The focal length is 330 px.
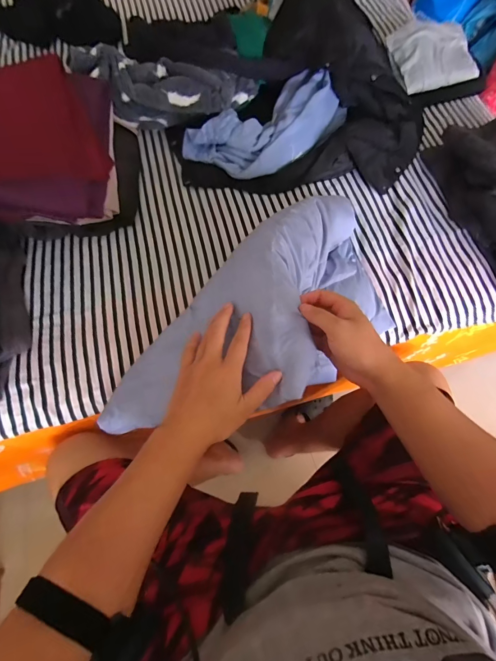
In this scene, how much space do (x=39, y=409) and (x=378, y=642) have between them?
1.840 ft

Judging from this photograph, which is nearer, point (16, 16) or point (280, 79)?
point (280, 79)

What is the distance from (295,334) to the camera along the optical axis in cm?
39.9

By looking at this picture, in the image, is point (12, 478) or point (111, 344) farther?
point (12, 478)

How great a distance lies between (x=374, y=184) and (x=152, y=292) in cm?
55.5

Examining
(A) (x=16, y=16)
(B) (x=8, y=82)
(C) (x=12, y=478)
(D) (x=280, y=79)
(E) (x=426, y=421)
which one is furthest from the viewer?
(A) (x=16, y=16)

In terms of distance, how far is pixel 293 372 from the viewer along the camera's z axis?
389 millimetres

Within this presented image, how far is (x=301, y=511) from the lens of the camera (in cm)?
43.6

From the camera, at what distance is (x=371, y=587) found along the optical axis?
0.290m

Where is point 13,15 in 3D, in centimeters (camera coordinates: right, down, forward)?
(-64.6, -87.0, 90.6)

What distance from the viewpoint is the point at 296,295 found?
1.375 ft

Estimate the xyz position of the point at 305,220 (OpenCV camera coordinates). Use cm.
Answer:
(9.2, -17.6, 52.4)

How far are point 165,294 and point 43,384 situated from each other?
0.266 m

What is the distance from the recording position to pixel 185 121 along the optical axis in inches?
31.34

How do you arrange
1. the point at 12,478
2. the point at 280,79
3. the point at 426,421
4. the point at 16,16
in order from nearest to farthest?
the point at 426,421 → the point at 12,478 → the point at 280,79 → the point at 16,16

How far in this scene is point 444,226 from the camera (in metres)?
0.722

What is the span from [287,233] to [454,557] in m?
0.429

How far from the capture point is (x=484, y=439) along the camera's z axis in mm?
320

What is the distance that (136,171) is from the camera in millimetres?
784

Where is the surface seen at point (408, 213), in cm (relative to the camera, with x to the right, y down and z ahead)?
(35.7, -26.0, 73.0)

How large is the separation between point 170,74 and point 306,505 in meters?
0.895

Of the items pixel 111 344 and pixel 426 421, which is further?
pixel 111 344

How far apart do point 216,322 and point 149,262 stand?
335mm
